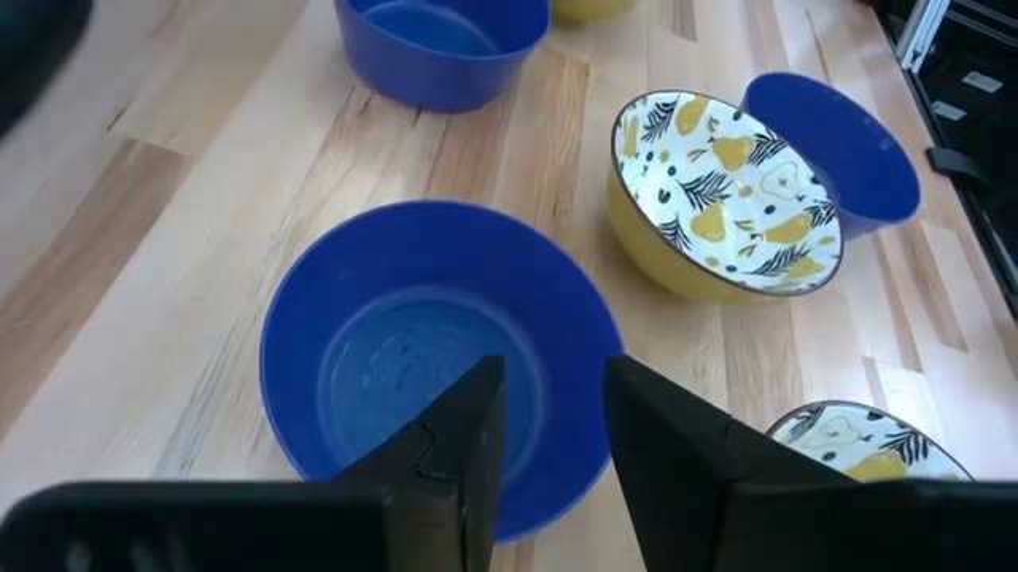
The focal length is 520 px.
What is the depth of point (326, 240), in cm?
18.1
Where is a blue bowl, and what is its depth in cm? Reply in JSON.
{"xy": [457, 30], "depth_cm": 32.8}
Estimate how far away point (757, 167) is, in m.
0.281
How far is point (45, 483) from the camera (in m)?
0.159
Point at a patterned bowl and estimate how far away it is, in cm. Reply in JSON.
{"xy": [722, 215], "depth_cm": 29.1}
